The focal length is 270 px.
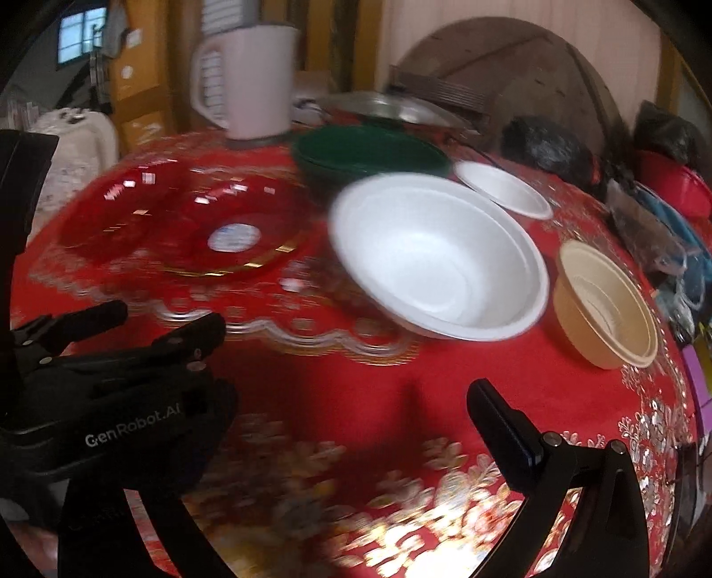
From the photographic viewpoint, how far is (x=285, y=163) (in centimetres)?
36.1

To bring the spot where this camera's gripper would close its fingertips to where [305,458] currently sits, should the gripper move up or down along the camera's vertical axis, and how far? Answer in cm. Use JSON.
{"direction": "down", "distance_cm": 4.6}

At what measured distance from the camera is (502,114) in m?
0.761

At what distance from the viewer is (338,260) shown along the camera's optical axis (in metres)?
0.227

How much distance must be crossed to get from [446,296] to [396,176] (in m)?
0.102

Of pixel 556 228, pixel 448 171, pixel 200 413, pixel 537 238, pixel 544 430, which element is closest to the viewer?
pixel 200 413

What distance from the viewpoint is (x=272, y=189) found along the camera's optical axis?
0.260 meters

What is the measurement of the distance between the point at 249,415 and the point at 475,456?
0.134 meters

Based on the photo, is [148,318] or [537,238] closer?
[148,318]

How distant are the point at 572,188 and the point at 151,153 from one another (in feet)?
3.442

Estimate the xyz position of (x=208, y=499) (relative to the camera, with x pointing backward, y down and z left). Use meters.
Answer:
(-0.103, 0.105, 0.077)

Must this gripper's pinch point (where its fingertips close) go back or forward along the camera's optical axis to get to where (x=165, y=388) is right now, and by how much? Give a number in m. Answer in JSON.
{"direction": "back", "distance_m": 0.065}

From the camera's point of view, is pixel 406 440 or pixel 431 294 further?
pixel 431 294

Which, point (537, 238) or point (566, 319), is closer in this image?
point (566, 319)

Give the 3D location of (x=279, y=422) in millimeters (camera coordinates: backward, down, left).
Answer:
(-139, 67, 41)

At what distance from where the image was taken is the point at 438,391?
6.29 inches

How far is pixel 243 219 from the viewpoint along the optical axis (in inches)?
9.94

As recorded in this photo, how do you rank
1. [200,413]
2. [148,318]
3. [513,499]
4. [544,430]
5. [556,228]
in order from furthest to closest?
[556,228] > [148,318] > [544,430] > [513,499] > [200,413]

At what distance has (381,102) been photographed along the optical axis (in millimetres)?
422

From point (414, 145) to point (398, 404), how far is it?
307 millimetres

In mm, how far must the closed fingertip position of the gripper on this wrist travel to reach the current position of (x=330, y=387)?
34

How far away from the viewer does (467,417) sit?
0.488 ft

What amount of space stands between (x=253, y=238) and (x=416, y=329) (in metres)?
0.173

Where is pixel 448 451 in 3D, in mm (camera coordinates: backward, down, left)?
(-135, 86, -55)

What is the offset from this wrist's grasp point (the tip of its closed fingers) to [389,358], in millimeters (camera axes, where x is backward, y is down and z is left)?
(-44, -1, -22)

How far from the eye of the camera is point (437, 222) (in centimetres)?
21.9
